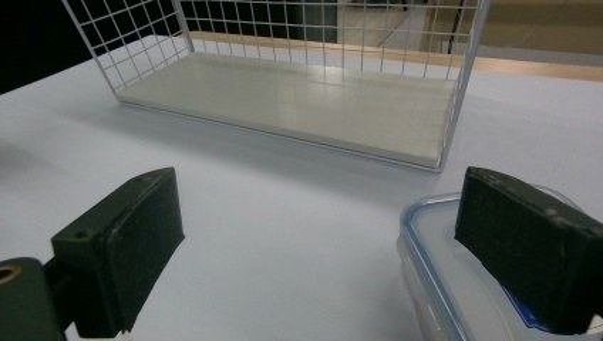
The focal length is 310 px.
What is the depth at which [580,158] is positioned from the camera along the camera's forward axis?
0.803 feet

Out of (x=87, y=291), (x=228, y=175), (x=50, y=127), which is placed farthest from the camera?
(x=50, y=127)

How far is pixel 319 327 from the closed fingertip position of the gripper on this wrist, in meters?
0.098

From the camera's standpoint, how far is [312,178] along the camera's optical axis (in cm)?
26.6

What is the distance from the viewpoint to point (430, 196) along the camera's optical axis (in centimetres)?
21.6

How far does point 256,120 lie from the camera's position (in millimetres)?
324

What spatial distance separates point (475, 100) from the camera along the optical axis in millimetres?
332

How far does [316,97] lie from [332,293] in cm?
22.7

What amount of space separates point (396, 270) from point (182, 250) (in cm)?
14.8

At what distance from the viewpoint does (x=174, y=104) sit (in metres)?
0.370

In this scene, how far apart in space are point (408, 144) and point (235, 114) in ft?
0.602

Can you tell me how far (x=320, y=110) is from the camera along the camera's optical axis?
325 millimetres

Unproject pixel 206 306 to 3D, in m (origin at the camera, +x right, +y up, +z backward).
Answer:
(-0.057, -0.083, -0.188)

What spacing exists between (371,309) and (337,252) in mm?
43

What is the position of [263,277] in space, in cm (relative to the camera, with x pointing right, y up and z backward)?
(-2.3, -6.9, -19.9)

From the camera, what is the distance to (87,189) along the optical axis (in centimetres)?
29.0

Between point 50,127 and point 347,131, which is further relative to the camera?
point 50,127

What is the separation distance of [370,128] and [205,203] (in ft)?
0.533

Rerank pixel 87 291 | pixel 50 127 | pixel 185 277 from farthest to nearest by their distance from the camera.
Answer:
1. pixel 50 127
2. pixel 185 277
3. pixel 87 291

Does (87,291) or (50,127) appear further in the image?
(50,127)

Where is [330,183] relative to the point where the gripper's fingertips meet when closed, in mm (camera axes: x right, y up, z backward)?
(16, -2, -146)

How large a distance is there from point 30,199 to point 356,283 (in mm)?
308

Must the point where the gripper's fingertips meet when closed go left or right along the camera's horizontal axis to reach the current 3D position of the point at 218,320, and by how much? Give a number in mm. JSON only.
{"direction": "left", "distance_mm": 57}

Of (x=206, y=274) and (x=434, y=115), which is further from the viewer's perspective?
(x=434, y=115)

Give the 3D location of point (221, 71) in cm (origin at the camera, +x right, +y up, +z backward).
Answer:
(-11.2, 14.2, -43.8)

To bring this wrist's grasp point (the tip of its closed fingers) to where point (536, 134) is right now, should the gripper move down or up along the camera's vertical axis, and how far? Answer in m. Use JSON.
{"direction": "up", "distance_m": 0.042}

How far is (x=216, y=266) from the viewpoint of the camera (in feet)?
0.687
